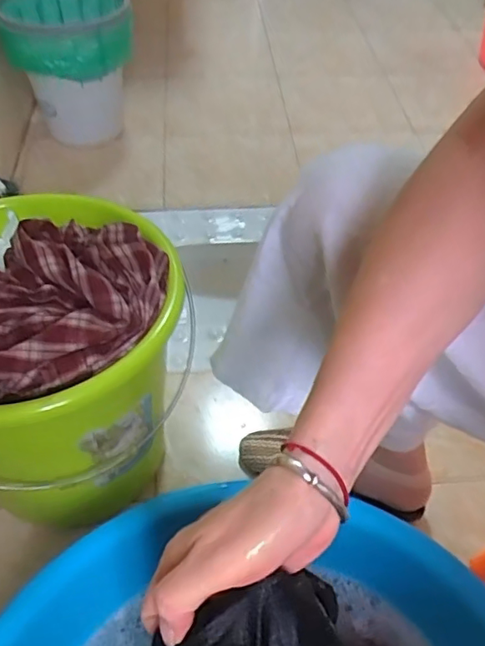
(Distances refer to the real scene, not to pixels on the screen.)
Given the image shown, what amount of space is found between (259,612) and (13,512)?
19.61 inches

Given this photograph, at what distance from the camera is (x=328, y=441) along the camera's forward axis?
29.2 cm

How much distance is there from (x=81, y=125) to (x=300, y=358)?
36.31 inches

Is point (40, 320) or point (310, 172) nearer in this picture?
point (310, 172)

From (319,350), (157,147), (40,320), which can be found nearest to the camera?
(40,320)

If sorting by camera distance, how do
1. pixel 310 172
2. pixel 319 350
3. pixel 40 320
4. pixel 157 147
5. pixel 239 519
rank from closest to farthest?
pixel 239 519 → pixel 310 172 → pixel 40 320 → pixel 319 350 → pixel 157 147

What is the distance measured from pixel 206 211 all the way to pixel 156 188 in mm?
174

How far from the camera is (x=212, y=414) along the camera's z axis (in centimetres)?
81.1

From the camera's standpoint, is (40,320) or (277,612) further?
(40,320)

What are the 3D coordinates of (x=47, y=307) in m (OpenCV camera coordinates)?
(-0.170, -0.013, 0.489)

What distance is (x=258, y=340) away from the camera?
0.510 meters

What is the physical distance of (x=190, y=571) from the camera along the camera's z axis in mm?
265

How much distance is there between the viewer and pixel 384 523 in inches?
21.41

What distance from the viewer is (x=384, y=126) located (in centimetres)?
136.5

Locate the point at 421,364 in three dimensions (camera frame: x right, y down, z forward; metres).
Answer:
(0.101, 0.023, 0.316)

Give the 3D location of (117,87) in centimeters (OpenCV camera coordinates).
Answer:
(-26.5, -49.9, 120.6)

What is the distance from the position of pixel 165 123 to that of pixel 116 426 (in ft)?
3.230

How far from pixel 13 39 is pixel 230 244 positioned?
0.548 meters

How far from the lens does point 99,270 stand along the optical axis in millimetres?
534

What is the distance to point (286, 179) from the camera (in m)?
1.306

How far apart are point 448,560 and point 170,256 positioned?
0.400m

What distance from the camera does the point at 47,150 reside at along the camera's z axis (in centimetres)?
117.4
